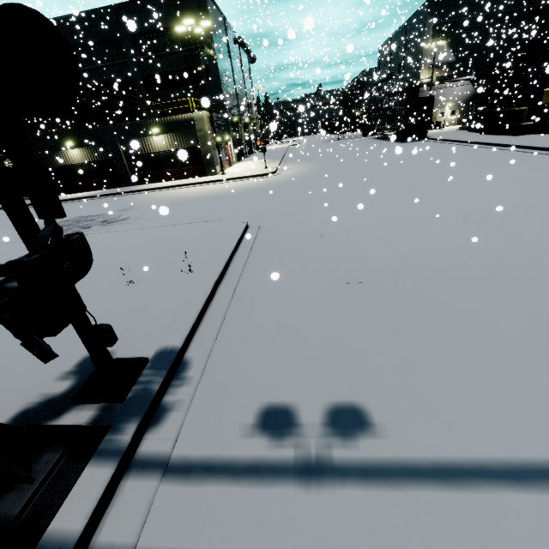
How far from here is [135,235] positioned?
10133 mm

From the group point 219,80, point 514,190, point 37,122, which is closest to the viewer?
point 514,190

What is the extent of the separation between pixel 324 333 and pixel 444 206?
766 centimetres

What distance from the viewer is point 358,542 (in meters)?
2.20

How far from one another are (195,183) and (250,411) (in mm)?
20937

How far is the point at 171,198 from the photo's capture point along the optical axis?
1781cm

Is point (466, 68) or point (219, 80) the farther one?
point (466, 68)

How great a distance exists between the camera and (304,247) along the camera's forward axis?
7730 millimetres

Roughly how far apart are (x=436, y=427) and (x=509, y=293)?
323cm

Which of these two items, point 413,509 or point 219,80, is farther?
point 219,80

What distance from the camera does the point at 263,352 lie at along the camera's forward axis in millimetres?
4230

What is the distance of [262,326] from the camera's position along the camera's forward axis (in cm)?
481

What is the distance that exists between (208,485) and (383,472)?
1698 millimetres

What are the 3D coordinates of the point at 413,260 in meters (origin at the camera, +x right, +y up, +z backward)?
(3.16, 0.32, -6.22)

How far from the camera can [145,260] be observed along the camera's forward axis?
7715 millimetres

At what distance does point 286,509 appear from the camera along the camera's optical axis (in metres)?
2.45

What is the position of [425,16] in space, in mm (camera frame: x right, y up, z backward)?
(19829, 33953, -36156)

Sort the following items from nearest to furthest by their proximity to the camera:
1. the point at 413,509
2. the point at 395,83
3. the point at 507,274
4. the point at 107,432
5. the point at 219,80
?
1. the point at 413,509
2. the point at 107,432
3. the point at 507,274
4. the point at 219,80
5. the point at 395,83

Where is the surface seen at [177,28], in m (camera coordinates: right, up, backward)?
(-6.74, 17.02, -19.02)

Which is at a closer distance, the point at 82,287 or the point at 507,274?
the point at 507,274

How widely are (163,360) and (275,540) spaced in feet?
8.24

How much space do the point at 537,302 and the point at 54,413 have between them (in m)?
7.17

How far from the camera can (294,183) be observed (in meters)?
16.9
